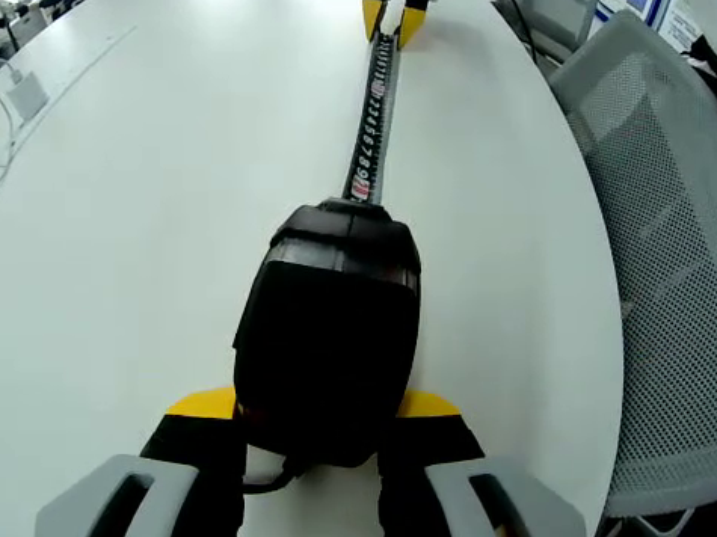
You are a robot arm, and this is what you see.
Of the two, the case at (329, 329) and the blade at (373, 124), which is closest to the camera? the case
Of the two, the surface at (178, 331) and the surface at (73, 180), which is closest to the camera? the surface at (178, 331)
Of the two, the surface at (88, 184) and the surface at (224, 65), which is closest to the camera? the surface at (88, 184)
